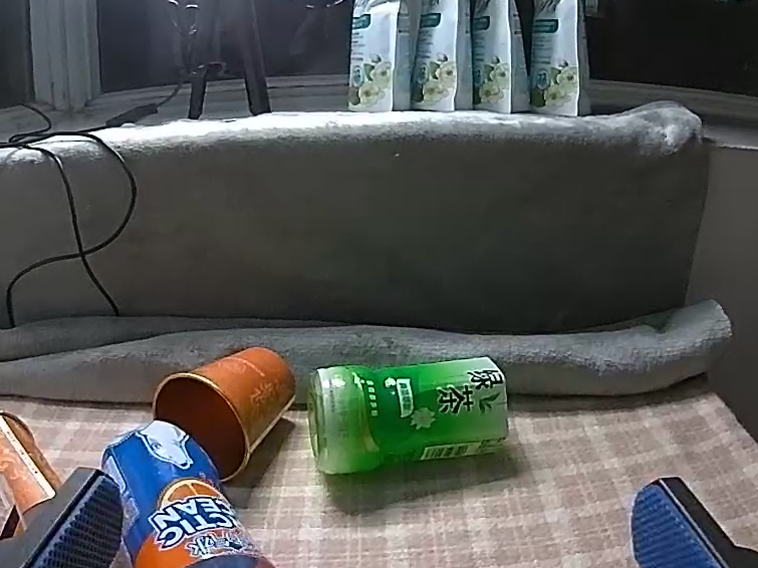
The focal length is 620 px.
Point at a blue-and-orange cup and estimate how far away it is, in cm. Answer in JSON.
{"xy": [194, 543], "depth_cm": 23.7}
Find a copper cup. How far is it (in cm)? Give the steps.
Position in the image: (229, 407)
Edges: (197, 367), (268, 433)
Size in the image = √((268 - 197)² + (433 - 367)²) = 97 px
Real size ≈ 6.0 cm
Distance from the camera = focal length × real size / size in the image = 620 × 6.0 / 97 = 38.4 cm
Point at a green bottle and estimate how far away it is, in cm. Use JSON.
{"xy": [415, 417], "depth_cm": 35.9}
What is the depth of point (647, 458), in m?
0.374
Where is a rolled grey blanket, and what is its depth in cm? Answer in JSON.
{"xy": [272, 335], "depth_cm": 45.5}
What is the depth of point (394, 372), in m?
0.375
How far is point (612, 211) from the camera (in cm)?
46.0
